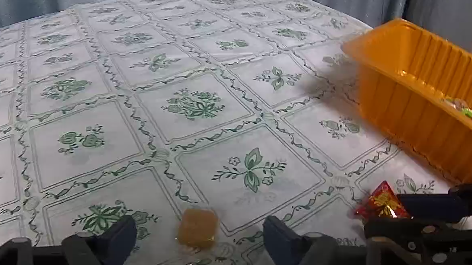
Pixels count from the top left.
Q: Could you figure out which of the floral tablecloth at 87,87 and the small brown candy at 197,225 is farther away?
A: the floral tablecloth
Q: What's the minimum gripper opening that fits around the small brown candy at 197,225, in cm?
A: 2.2cm
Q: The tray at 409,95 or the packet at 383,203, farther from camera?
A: the tray
